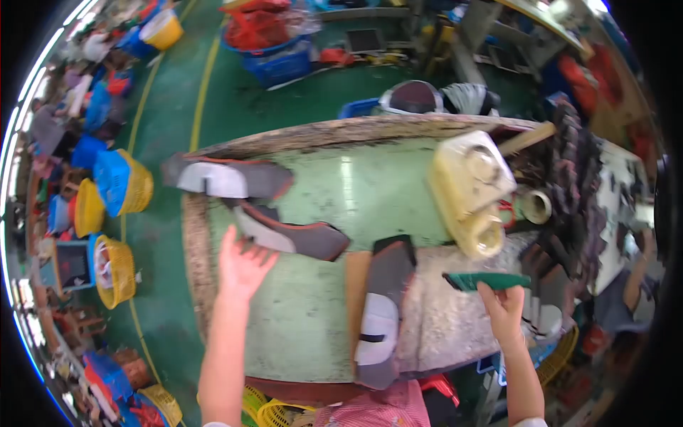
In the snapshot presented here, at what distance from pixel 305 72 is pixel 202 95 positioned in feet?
2.632

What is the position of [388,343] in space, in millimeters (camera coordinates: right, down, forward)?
(94, 227, 322)

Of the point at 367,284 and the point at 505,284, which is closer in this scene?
the point at 505,284

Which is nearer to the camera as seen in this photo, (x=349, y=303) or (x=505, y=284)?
(x=505, y=284)

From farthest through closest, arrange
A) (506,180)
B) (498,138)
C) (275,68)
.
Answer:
1. (275,68)
2. (498,138)
3. (506,180)

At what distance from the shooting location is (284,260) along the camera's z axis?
1.402 feet

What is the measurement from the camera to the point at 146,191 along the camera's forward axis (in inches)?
46.62

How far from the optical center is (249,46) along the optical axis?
2.986 feet

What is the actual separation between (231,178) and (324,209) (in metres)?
0.189

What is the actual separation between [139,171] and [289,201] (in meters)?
1.570

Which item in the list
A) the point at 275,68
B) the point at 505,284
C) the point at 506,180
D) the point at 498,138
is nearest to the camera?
the point at 505,284

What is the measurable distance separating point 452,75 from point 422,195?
120.6 cm

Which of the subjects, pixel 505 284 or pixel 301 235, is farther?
pixel 301 235

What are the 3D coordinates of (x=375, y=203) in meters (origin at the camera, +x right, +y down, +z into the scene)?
(0.080, -0.016, 0.426)

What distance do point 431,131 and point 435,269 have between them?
26.8 cm

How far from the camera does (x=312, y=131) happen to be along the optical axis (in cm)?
36.5

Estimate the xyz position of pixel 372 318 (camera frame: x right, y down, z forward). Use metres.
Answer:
(0.064, 0.180, 0.336)

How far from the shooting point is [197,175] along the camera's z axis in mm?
360

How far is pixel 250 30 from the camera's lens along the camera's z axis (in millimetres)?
819

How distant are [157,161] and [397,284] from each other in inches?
66.04

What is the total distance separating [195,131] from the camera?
130.3cm

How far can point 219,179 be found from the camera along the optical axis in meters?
0.367

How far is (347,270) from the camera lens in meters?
0.387
